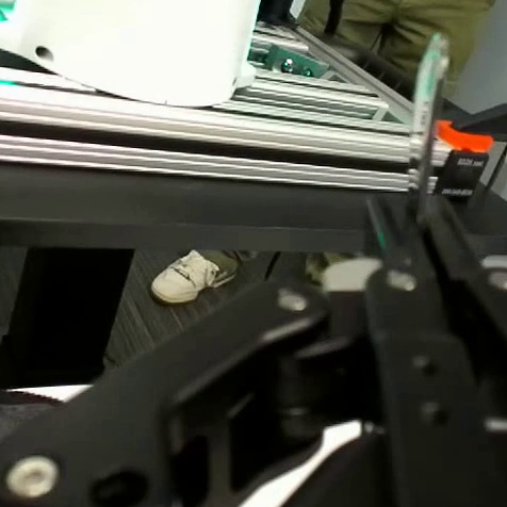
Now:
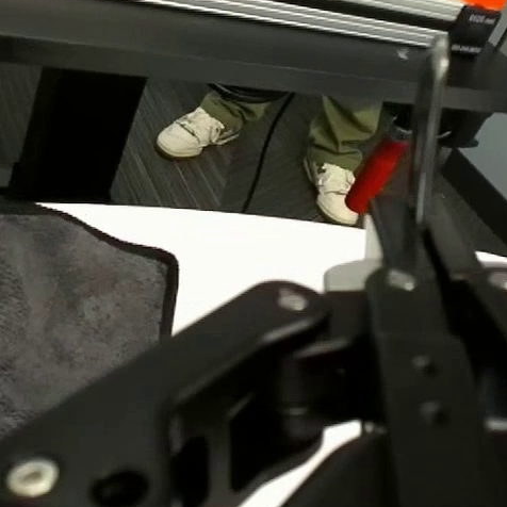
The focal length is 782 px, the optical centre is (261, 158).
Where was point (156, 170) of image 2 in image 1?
[151, 318]
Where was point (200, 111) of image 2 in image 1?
[194, 254]
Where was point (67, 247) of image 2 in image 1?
hidden
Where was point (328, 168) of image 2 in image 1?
hidden
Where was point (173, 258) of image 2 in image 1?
hidden
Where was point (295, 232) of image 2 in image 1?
hidden
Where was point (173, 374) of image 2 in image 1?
on the gripper
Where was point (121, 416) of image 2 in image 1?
on the gripper
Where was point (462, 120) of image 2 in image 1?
hidden
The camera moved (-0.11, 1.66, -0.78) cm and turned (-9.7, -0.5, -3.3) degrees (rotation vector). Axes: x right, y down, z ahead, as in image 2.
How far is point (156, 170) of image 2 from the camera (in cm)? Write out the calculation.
Same point in image 1: (151, 318)
Lens distortion: small
With the camera's turn undone = (151, 318) rotated by (9.7, 0.5, 3.3) degrees = (155, 177)
Disparity in y = 177 - 170 = 7 px, too small to triangulate
Depth: about 181.8 cm
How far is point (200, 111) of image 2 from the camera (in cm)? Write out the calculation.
Same point in image 1: (194, 254)
Lens distortion: small
With the camera's turn undone = (194, 254) rotated by (9.7, 0.5, 3.3) degrees = (200, 117)
Disparity in y = 117 - 111 = 6 px, too small to triangulate
Depth: about 199.6 cm
